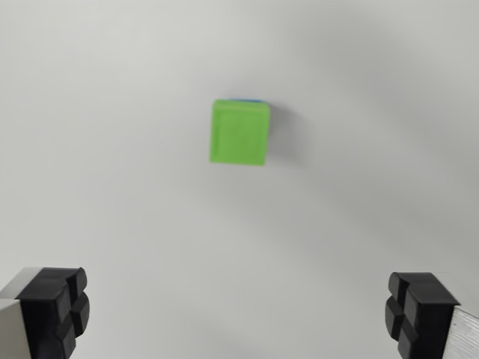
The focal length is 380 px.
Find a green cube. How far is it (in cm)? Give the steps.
Pixel: (240, 126)
Opposite edges: (212, 130), (267, 134)
Size in the image = sqrt((267 - 212)^2 + (134 - 130)^2) = 55 px
Physical size: about 5.2 cm
Distance = focal length * physical size / size in the image = 380 * 5.2 / 55 = 35.9 cm
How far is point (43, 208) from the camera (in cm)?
48.8
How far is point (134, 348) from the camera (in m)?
0.547
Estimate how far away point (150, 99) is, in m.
0.450
